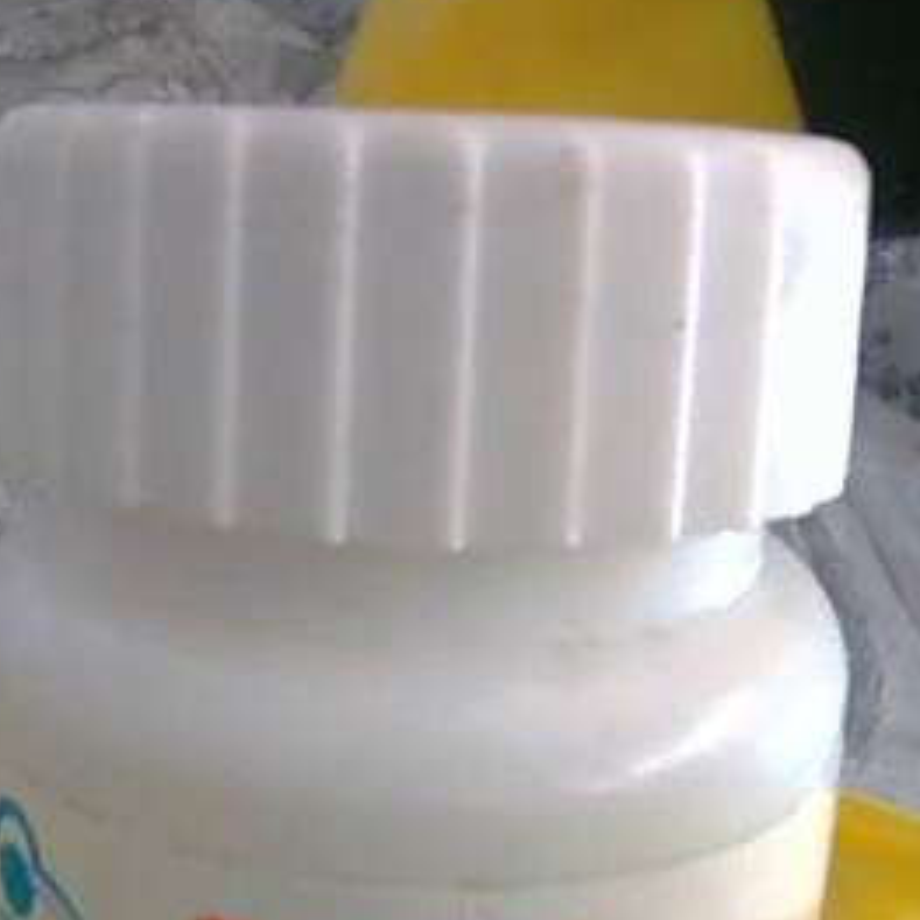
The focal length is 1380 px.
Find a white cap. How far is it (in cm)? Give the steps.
Location: (400, 330)
Edges: (412, 548), (433, 115)
Span in the image = √((433 - 412)² + (548 - 115)²) = 434 px
Actual span ≈ 1.6 cm
Depth = focal length · actual span / span in the image = 1380 · 1.6 / 434 = 5.1 cm
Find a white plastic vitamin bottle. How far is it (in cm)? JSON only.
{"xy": [411, 680], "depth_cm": 5.4}
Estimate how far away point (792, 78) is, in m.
0.15
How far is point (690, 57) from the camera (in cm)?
14.5
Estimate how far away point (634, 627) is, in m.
0.06
